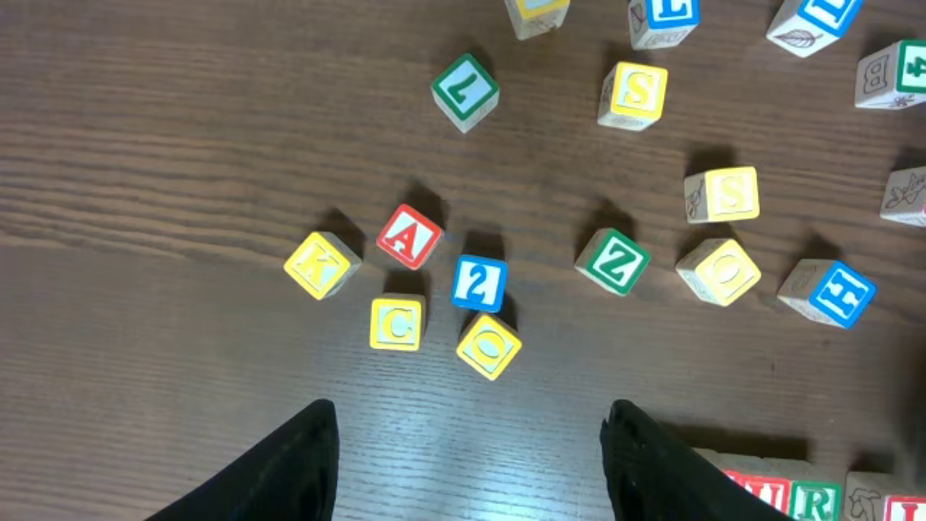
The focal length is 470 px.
Operator: If I widen the canvas only on the side opposite where the green-edged cube at (612,261) lies relative to the gripper, do I extend the left or right edge?
Robot: left
Operator: Relative to the green-edged cube at (612,261), which way, left or right in the camera view, is the gripper's sideways misalignment?
Robot: left
